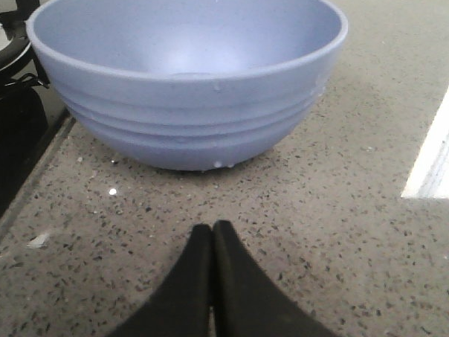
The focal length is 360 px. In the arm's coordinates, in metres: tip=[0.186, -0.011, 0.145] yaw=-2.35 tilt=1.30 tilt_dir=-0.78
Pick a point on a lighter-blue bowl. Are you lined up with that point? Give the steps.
Lighter-blue bowl: pixel (175, 95)
Going straight down, the gripper lands at: (216, 307)
Gap right in the image ≈ -0.013 m
Gap up in the image ≈ 0.035 m
Image right, in the arm's axes = (cos(yaw), sin(yaw)) = (cos(-2.35), sin(-2.35)) = (-0.703, -0.711)
Image up, in the arm's axes = (-sin(yaw), cos(yaw)) = (0.711, -0.703)
Move = gap right × image right + gap up × image up = -0.013 × (-0.703, -0.711) + 0.035 × (0.711, -0.703) = (0.034, -0.015) m
Goal = tip + move = (0.186, -0.011) + (0.034, -0.015) = (0.220, -0.026) m
Distance to move = √(0.034² + (-0.015)²) = 0.037 m
Lined up (within 0.02 m)? 0.037 ≥ 0.02, so no
